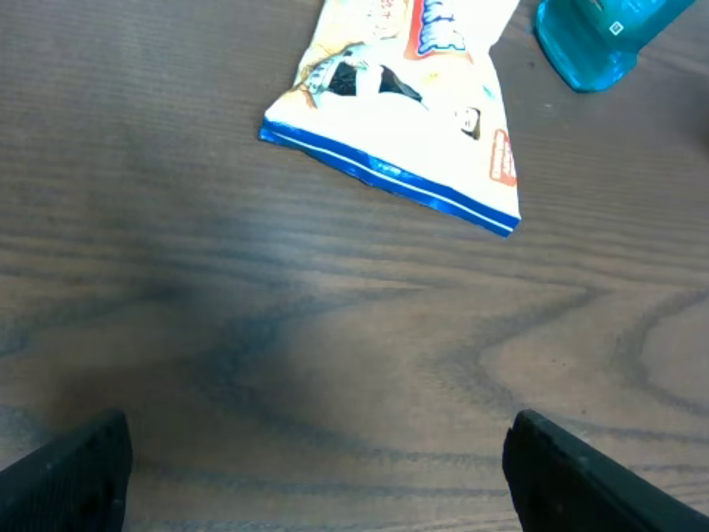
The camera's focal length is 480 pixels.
Q: What horizontal-and-vertical displacement aligns the gripper with the bottle in centimetres? Roughly is fine.
A: 18 cm to the right; 7 cm up.
Q: How far ahead, along the approach direction, is the bottle from the gripper fingers in centimetres? Roughly is fine.
A: Approximately 27 cm.
